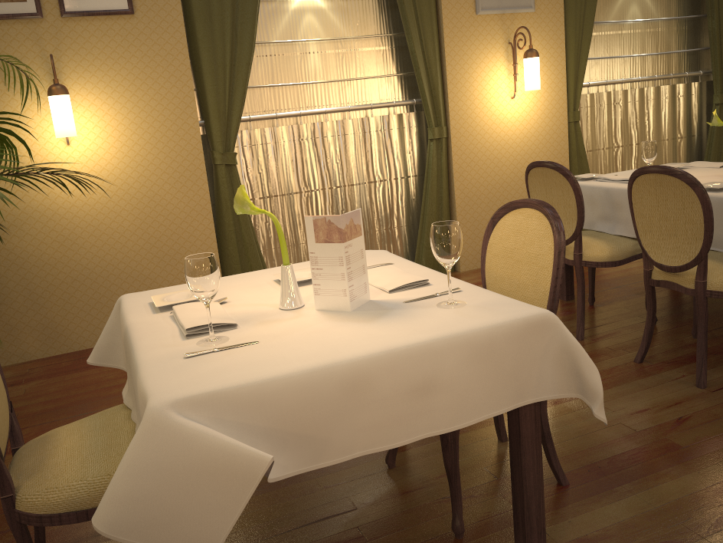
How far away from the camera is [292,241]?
493 cm

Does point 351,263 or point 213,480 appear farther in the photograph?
point 351,263

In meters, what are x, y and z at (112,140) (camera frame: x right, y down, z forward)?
(-1.54, -0.81, 4.19)

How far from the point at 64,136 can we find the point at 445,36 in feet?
8.89

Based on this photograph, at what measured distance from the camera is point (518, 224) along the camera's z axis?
7.62ft

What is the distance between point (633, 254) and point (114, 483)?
9.76 ft

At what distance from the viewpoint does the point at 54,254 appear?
4179 millimetres

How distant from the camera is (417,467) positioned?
252 centimetres

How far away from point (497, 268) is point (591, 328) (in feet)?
5.30

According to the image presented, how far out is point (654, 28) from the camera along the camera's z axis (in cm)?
593

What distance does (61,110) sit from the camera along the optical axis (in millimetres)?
3767

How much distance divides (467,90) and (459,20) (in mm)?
506

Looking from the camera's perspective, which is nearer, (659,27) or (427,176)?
(427,176)

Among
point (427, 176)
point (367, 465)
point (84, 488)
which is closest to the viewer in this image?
point (84, 488)

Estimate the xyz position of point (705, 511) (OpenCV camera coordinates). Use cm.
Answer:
(106, 74, 209)

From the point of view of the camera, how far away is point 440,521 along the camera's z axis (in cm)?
218

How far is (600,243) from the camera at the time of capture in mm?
3631

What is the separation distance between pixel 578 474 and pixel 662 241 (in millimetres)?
1188

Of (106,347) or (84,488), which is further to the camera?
(106,347)

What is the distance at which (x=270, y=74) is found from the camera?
4.72 m

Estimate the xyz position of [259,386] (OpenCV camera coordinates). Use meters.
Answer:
(-0.22, 0.25, 1.47)

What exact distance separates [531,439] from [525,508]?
0.20 meters

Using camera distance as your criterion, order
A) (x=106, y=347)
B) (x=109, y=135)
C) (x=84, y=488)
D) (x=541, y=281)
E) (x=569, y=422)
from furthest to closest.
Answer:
(x=109, y=135), (x=569, y=422), (x=106, y=347), (x=541, y=281), (x=84, y=488)
